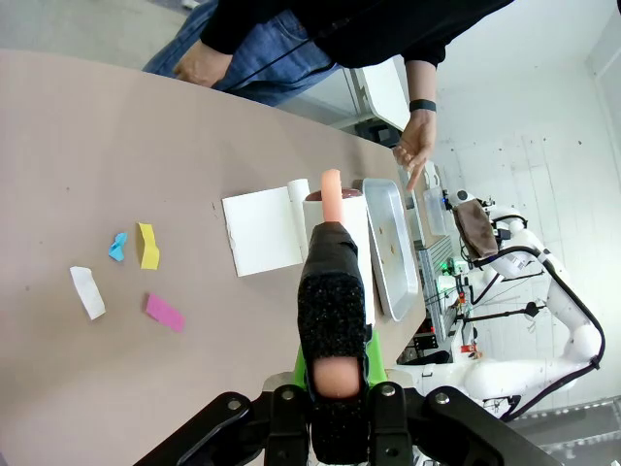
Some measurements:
Point (x=44, y=168) appears at a camera distance of 24.8 cm.
Seen from the camera, point (x=396, y=317) lies at a depth of 83.9 cm.
Measured from the camera, point (x=438, y=335) is 204.2 cm away.
The depth of point (x=564, y=179) is 286.1 cm.
From where the picture was taken, point (x=81, y=26) is about 100.1 cm away.
